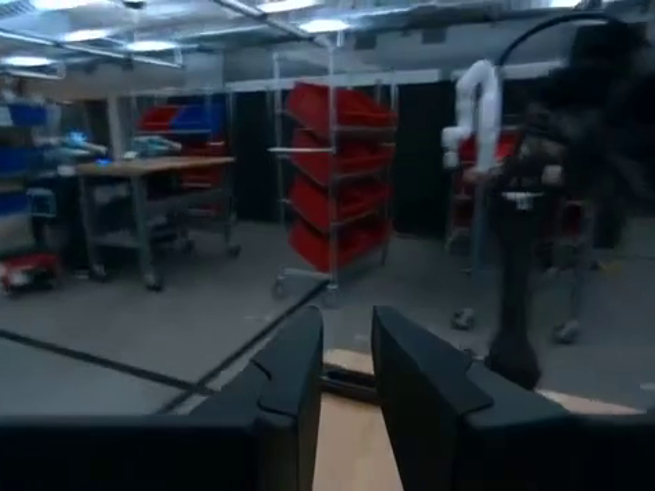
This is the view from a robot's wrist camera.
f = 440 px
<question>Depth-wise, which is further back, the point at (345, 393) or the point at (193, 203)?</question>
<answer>The point at (193, 203) is further away.</answer>
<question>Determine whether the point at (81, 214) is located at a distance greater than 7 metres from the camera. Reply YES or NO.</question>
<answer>NO.</answer>
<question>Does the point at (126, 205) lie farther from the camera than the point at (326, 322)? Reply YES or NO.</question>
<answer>YES.</answer>
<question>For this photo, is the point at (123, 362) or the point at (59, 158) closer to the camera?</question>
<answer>Should be the point at (123, 362).</answer>
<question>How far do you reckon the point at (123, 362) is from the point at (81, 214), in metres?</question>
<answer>Roughly 1.49 metres in a straight line.</answer>
